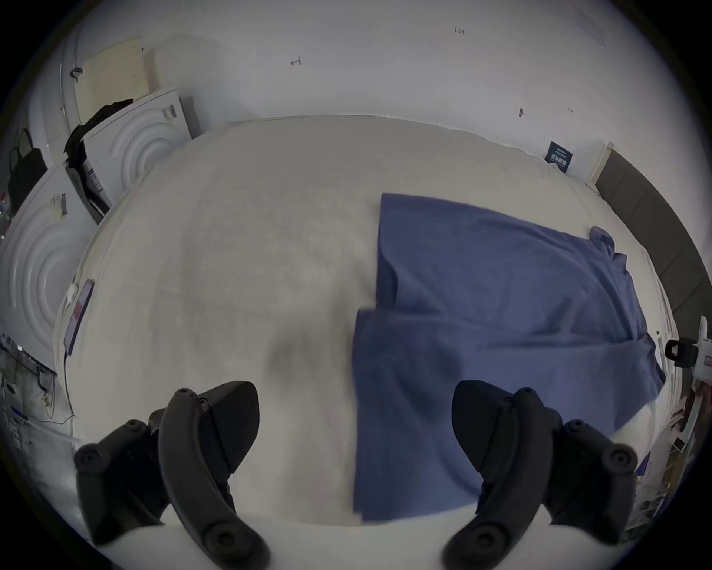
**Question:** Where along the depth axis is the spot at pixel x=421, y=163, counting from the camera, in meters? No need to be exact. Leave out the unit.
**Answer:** 0.35

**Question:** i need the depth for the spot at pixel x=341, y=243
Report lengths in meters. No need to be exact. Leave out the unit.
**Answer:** 0.23

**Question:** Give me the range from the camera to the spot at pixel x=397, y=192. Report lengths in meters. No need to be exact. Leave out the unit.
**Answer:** 0.28

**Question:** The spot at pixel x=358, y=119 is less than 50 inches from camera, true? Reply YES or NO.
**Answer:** YES

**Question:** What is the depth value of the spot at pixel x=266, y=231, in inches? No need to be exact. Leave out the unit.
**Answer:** 9

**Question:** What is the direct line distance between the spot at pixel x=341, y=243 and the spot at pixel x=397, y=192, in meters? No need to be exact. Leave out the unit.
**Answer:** 0.13

